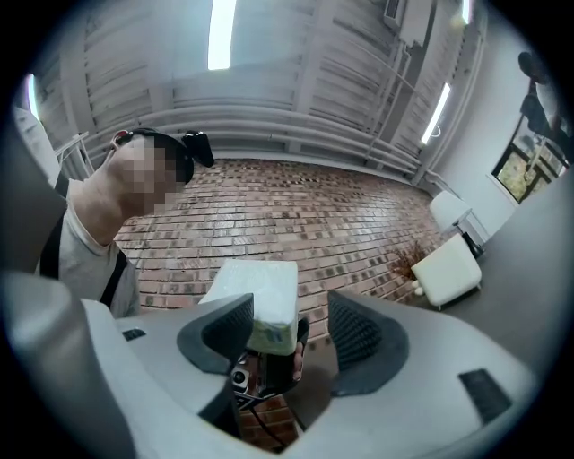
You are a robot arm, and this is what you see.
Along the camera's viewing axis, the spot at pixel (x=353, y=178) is 58.3 in out.
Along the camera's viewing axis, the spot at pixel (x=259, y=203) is 33.9 in out.
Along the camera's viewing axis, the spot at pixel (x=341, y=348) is 2.8 in out.
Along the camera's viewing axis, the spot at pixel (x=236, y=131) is 46.0 in out.
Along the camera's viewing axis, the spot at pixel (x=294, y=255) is 26.2 in out.
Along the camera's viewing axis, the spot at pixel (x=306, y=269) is 24.6 in out.
